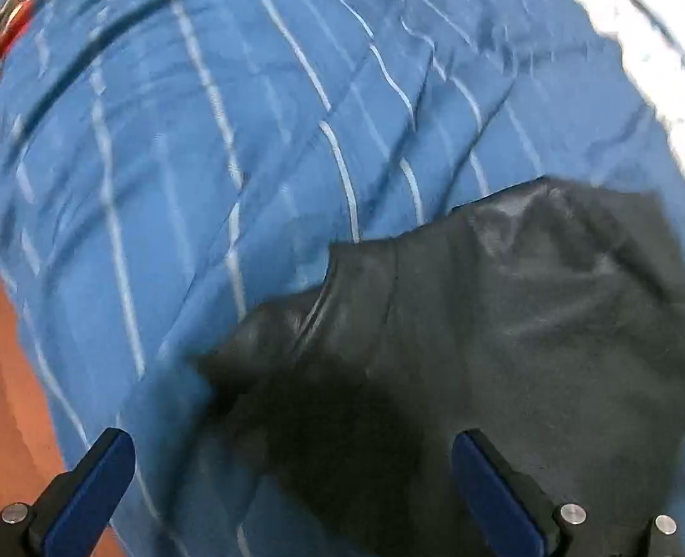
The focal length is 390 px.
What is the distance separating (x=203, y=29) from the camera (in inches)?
8.08

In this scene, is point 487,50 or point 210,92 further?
point 487,50

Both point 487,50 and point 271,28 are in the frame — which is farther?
point 487,50

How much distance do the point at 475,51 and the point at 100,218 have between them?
13.20 inches

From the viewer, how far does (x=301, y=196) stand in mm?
189

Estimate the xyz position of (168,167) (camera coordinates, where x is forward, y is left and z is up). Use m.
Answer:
(0.175, 0.086, 0.058)

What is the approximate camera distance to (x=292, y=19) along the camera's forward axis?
23.2cm

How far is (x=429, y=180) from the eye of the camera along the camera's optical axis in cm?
21.6

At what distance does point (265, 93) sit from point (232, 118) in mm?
27

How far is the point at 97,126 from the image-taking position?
175 mm

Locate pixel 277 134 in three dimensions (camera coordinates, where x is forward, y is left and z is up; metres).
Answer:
(0.197, 0.033, 0.079)

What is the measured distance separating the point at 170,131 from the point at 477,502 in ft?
0.691

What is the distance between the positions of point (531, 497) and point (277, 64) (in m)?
0.245

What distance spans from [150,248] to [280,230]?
63 millimetres

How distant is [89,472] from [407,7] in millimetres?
394

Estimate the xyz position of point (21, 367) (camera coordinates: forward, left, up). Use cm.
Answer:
(51.8, 59.4, -15.6)

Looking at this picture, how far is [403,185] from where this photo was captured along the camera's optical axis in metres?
0.208

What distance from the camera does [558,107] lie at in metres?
0.294

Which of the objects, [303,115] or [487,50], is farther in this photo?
[487,50]

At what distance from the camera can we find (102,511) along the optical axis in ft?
0.232

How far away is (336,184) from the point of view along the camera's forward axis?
0.639 ft
